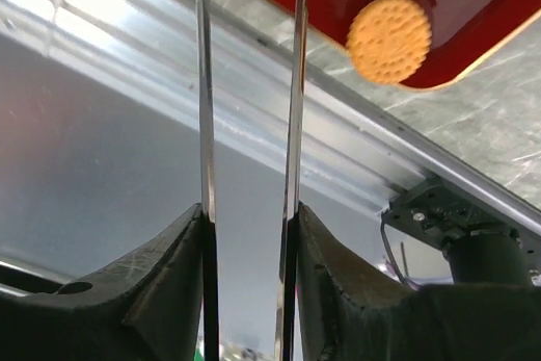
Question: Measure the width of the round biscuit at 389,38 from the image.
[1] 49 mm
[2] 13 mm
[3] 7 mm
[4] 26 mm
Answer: [1]

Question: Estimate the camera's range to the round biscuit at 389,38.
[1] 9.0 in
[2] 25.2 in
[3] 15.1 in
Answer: [1]

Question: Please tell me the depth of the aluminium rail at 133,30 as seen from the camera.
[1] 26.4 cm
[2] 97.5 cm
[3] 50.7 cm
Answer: [1]

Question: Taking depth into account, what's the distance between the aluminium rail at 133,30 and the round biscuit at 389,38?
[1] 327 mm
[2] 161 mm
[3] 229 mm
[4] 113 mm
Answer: [2]

